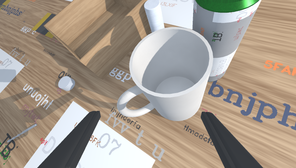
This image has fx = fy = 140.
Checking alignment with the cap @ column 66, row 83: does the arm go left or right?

Easy: left.

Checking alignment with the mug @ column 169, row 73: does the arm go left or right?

Easy: right.

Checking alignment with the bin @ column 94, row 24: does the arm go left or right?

Easy: left.

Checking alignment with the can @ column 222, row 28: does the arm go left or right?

Easy: right.

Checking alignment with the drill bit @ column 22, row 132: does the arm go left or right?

Easy: left.

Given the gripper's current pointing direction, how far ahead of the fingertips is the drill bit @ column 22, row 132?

11.9 centimeters.

